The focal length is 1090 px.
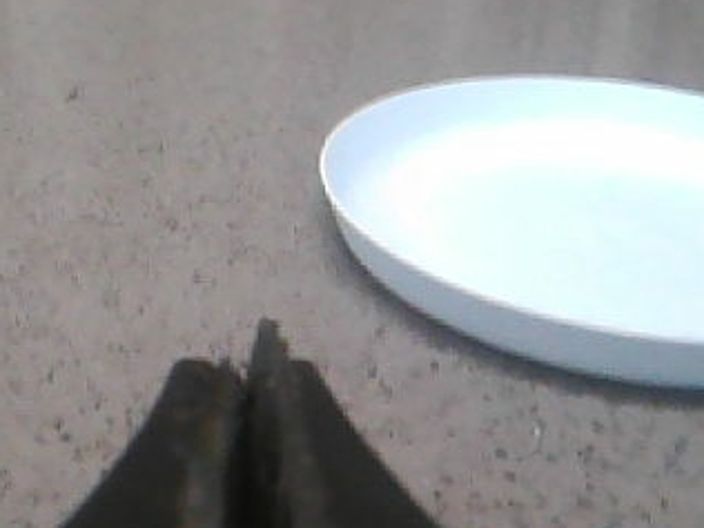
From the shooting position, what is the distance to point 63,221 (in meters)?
0.34

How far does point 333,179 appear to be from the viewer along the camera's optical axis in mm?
349

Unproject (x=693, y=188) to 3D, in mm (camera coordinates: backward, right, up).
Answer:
(-401, 120, 27)

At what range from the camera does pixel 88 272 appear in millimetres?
314

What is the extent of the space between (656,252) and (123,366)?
0.17 m

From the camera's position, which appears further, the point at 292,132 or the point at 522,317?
the point at 292,132

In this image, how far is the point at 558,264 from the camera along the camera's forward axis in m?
0.34

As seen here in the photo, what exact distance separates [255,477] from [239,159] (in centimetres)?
29.5

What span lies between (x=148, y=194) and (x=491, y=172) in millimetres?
124

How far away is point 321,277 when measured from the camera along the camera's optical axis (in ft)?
1.05

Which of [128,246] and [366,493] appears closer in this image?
[366,493]

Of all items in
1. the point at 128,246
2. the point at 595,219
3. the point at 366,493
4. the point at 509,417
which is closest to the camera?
the point at 366,493

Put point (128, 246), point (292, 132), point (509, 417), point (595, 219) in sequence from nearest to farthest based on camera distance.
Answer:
point (509, 417)
point (128, 246)
point (595, 219)
point (292, 132)

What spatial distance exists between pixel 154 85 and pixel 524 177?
165 mm

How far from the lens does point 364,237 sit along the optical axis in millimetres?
308

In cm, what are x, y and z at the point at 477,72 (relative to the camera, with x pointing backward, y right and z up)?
(-50.6, 5.8, 8.8)

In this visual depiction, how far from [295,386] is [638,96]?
346 millimetres

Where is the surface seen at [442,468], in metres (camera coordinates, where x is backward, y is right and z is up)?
(-0.251, 0.020, -0.045)

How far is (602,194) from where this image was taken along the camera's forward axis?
1.274ft

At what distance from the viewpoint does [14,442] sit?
0.808 ft

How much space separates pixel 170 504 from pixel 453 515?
0.16m

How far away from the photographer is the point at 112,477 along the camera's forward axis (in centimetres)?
9.1
